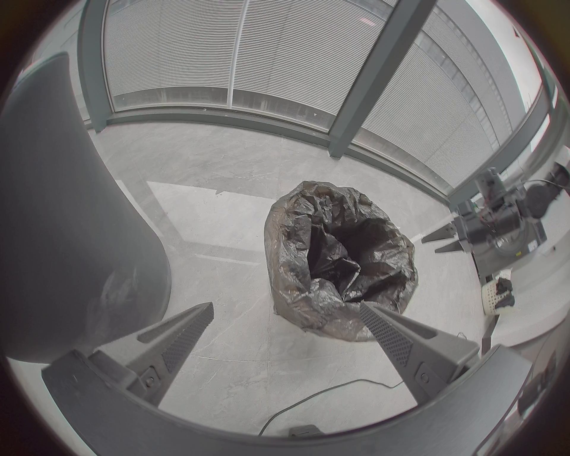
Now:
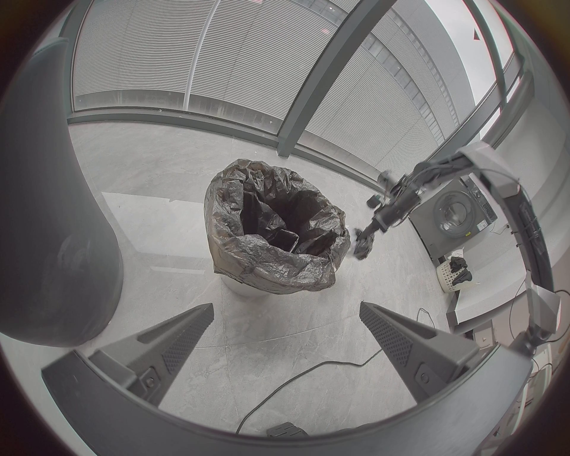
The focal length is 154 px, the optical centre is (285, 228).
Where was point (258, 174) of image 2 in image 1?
[326, 201]
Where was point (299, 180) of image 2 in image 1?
[368, 205]
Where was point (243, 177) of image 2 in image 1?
[311, 210]
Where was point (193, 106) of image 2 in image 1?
[237, 102]
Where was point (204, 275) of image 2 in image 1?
[253, 291]
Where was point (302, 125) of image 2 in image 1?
[357, 125]
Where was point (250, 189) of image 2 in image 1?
[317, 222]
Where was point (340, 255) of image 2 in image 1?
[407, 302]
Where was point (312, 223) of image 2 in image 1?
[377, 254]
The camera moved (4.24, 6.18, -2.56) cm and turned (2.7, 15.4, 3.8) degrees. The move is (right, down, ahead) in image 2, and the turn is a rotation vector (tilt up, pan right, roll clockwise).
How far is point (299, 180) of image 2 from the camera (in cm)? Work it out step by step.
In image 1: (368, 205)
Lens distortion: too large to triangulate
Depth ~ 31.4 cm
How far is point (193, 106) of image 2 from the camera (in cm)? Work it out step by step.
In image 1: (237, 102)
Lens distortion: too large to triangulate
Depth ~ 60.9 cm
